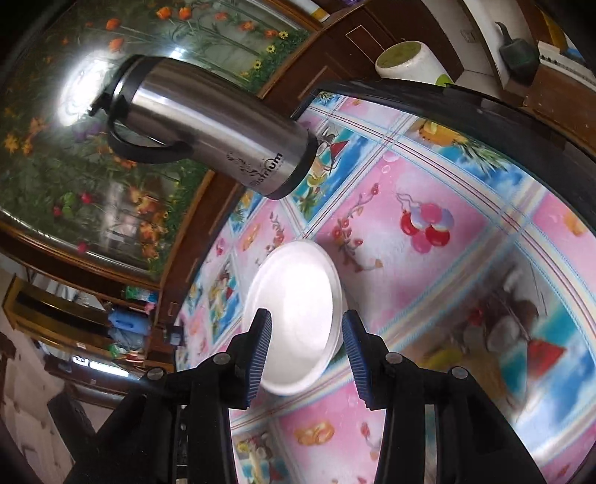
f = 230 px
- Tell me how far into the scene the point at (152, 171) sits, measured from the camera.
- ~93 cm.
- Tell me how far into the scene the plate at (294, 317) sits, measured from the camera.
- ~23 cm.
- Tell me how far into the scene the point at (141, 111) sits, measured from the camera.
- ~18 cm.
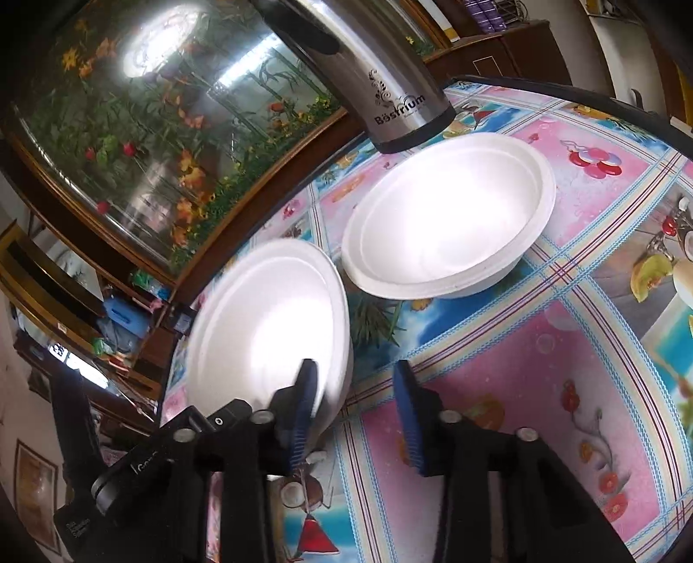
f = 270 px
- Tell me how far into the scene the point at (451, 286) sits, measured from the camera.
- ~10 cm.
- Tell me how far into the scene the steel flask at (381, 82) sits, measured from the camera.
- ~22 cm.
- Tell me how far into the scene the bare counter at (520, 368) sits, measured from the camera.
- ~10 cm.
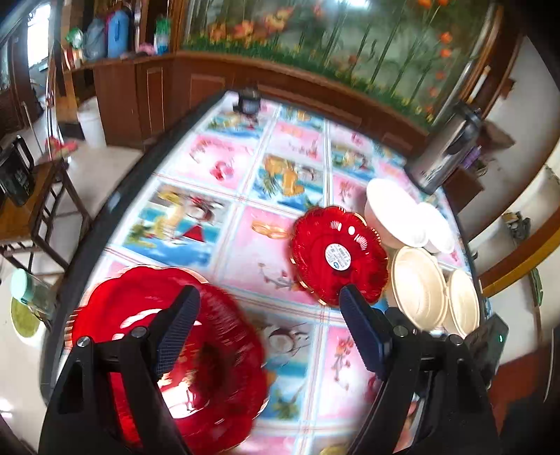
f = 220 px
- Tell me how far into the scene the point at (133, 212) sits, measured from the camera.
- ~27 cm.
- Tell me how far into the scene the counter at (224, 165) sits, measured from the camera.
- ~37 cm.
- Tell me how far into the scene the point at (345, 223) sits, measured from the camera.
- ~33 cm.
